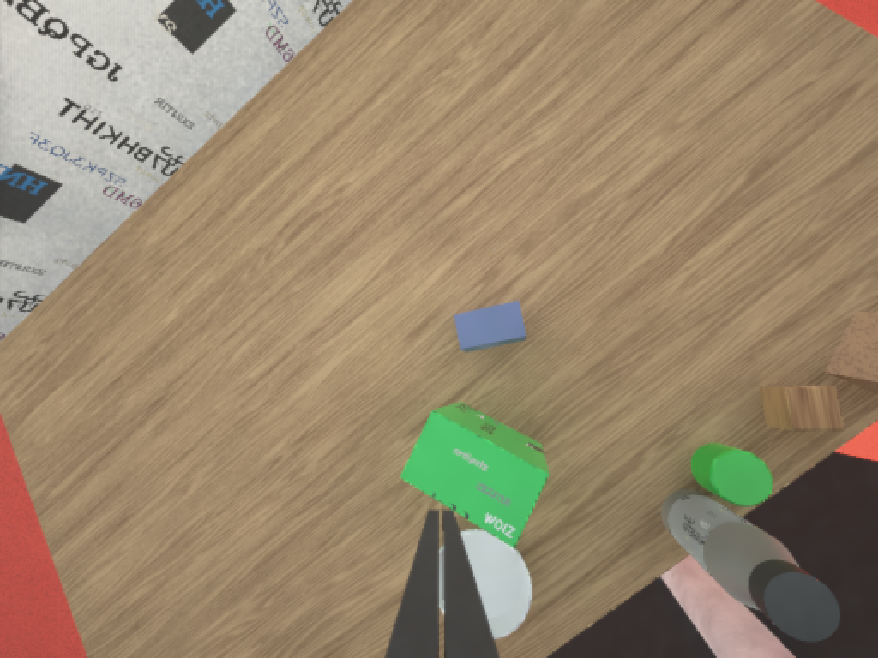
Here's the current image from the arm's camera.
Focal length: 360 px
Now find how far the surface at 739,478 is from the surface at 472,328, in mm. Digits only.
222
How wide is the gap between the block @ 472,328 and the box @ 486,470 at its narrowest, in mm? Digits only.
47
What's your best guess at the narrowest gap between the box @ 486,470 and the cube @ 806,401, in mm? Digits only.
173
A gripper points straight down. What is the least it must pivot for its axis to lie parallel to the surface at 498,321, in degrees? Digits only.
90
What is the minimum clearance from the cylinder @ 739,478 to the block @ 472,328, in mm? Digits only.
160
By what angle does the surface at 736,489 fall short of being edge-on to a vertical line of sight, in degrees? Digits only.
90
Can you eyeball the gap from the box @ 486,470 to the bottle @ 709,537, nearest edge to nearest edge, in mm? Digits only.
103
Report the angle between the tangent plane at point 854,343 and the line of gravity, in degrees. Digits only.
35
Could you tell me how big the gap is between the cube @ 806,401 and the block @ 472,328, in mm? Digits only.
185
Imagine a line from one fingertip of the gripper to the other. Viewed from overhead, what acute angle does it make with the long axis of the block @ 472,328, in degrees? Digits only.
10
